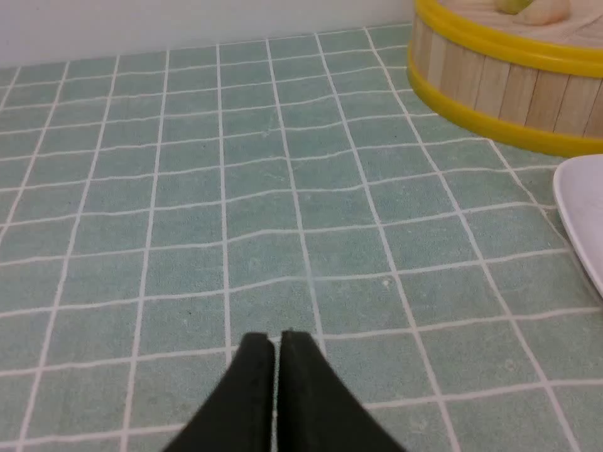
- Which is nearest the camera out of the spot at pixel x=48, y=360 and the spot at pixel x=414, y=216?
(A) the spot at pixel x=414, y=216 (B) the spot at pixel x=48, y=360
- B
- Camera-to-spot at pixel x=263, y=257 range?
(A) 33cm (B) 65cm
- A
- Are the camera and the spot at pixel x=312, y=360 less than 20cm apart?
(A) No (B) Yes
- B
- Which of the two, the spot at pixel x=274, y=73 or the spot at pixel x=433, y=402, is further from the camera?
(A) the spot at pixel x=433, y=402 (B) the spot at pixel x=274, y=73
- B
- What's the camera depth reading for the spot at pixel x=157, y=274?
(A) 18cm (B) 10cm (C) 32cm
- C
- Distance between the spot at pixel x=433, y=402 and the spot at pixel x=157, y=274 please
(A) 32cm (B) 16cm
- B
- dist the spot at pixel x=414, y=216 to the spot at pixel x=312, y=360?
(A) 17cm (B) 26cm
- B
